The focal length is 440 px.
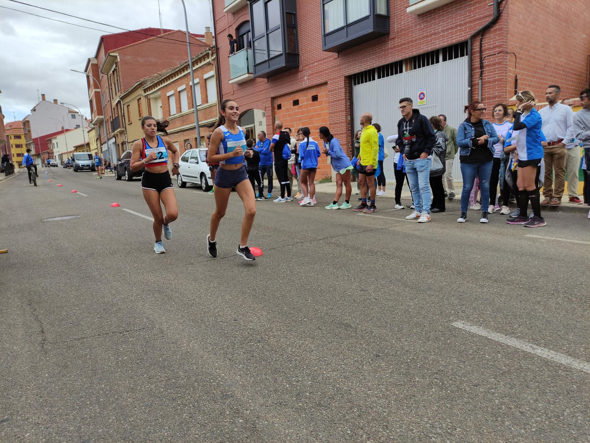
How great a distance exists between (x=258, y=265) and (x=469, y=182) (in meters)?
4.19

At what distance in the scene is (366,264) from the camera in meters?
5.05

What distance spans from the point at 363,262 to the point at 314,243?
125cm

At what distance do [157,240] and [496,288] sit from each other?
14.2ft

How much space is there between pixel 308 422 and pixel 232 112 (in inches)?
146

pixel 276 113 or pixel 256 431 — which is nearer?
pixel 256 431

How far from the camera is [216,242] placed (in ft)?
21.8

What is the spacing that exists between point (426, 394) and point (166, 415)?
139 centimetres

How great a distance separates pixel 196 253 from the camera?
19.6 feet

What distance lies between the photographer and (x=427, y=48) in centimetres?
1312

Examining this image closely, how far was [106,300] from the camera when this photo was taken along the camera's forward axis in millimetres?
4207

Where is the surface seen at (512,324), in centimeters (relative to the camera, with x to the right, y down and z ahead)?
(159, 75, 324)

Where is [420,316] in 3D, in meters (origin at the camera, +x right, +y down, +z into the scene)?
(0.98, 0.74, 3.48)

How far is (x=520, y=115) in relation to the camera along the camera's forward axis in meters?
6.56

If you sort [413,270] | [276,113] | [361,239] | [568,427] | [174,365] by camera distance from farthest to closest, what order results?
1. [276,113]
2. [361,239]
3. [413,270]
4. [174,365]
5. [568,427]

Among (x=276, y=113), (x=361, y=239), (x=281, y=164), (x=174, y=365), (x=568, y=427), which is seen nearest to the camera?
(x=568, y=427)

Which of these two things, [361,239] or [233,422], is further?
[361,239]

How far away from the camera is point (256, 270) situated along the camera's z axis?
198 inches

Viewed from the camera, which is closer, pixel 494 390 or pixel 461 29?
pixel 494 390

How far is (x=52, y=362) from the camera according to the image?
117 inches

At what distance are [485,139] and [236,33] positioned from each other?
741 inches

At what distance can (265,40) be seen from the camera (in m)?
19.5

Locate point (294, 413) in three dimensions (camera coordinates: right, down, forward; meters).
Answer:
(0.00, 1.00, 2.30)
